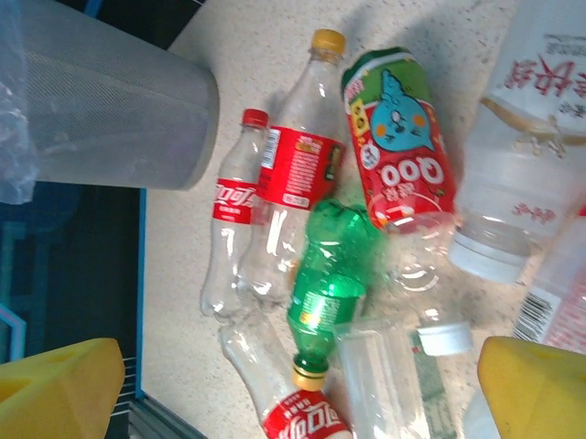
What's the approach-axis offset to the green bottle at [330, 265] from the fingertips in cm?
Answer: 16.5 cm
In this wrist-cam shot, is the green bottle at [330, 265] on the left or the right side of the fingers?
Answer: Right
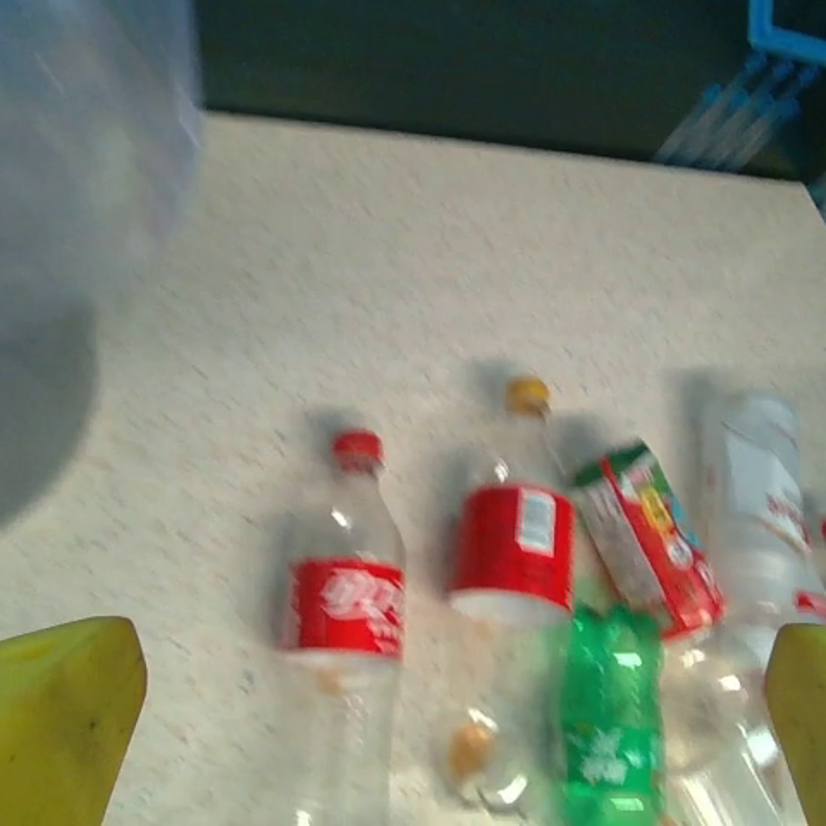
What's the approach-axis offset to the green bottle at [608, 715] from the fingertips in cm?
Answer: 18.2 cm
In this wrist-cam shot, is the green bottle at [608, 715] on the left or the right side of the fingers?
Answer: Right
